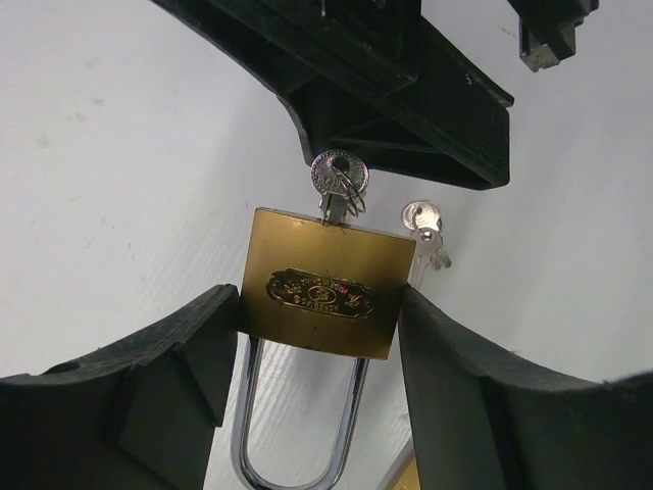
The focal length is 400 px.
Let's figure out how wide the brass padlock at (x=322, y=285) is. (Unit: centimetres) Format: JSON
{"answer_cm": 5.5}
